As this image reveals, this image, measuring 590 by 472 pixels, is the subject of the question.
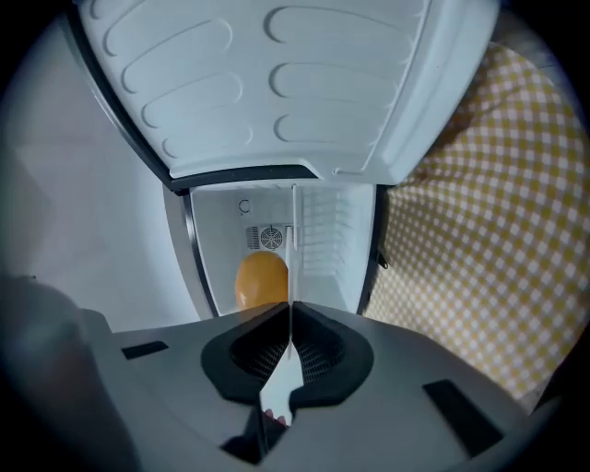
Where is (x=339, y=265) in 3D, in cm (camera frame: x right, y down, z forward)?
(17.0, 12.3, 50.6)

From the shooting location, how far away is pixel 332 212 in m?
0.499

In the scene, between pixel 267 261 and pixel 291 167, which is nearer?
pixel 267 261

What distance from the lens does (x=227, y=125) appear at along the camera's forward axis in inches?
5.87

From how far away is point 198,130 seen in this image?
0.145m

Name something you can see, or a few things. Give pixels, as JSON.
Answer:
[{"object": "thin white plate", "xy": [291, 243]}]

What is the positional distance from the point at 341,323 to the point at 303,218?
1.460ft

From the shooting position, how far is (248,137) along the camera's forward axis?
0.171 metres

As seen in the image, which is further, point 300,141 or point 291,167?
point 291,167

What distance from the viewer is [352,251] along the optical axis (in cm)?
39.5

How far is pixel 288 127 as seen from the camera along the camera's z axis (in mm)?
163

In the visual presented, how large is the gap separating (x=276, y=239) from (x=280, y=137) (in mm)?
386

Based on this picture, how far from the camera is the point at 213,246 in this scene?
355mm

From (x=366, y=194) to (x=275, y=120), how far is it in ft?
0.850

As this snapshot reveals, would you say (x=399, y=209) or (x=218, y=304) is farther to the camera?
(x=218, y=304)

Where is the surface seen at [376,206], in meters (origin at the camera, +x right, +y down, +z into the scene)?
(0.190, -0.062, 0.294)

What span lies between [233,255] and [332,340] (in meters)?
0.472

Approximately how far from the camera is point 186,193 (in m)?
0.269
